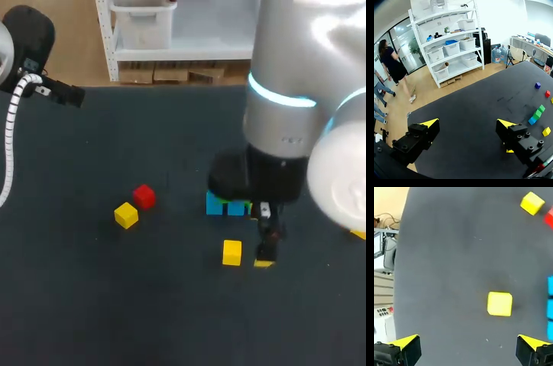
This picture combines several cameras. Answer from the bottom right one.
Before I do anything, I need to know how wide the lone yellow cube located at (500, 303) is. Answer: 1.4 inches.
